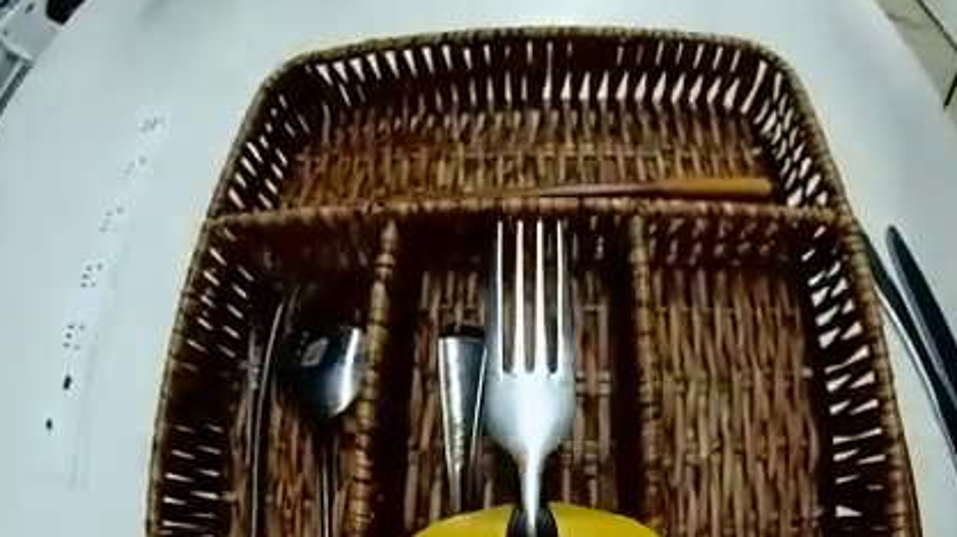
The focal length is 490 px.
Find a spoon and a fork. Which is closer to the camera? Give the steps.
Spoon: at (324, 370), depth ≈ 17.8 cm
Fork: at (528, 391), depth ≈ 13.1 cm
Compare the depths: 13.1 < 17.8
Answer: fork
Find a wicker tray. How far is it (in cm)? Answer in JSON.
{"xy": [733, 416], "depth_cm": 16.8}
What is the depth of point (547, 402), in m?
0.130
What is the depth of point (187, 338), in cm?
15.2
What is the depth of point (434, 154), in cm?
22.6
